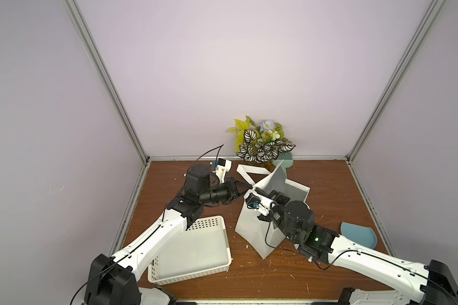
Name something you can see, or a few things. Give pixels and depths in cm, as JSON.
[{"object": "artificial potted plant", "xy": [262, 143], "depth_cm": 94.7}]
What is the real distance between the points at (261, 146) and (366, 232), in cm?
58.9
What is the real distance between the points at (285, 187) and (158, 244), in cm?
52.6
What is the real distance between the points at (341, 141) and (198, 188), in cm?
91.5
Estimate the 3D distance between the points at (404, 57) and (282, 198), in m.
0.761
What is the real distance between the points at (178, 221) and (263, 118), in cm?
72.6
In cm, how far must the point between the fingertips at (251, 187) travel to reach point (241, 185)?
3.7
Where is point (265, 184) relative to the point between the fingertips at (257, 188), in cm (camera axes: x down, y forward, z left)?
-1.2, 5.2, -3.3
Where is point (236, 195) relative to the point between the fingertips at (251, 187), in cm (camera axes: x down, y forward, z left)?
2.3, -5.5, 5.0
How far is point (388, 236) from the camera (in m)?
0.980
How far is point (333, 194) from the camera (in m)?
1.080
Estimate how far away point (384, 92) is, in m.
0.949
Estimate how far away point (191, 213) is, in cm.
57.6
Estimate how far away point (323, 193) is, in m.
1.082
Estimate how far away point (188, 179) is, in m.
0.587
